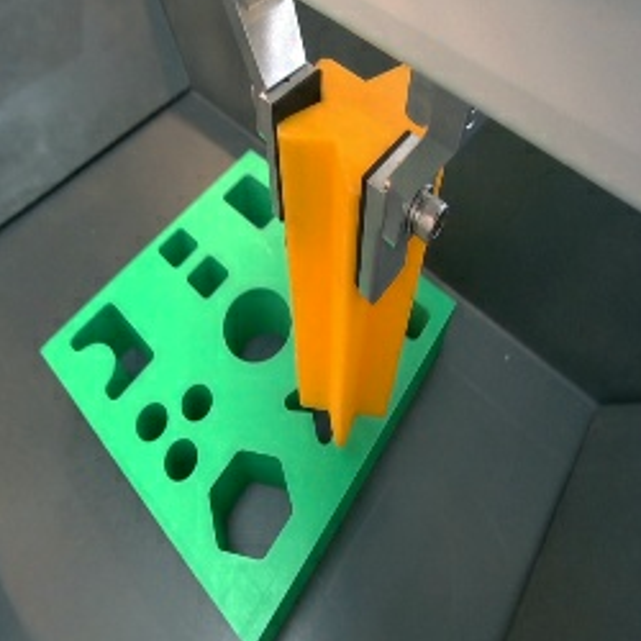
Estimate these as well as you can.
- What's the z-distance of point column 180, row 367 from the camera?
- ~288 millimeters.
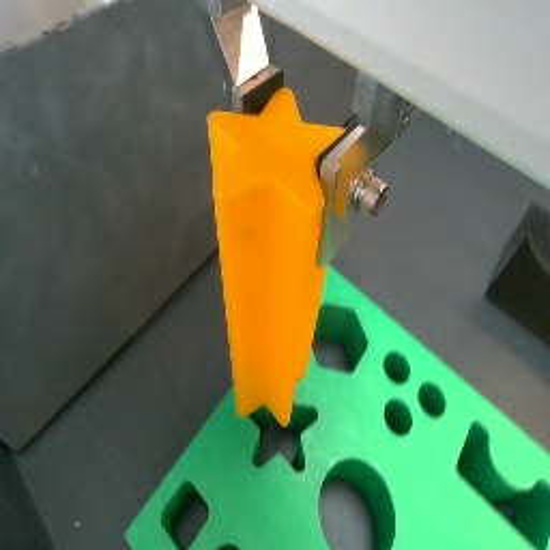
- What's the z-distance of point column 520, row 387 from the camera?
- ~320 millimeters.
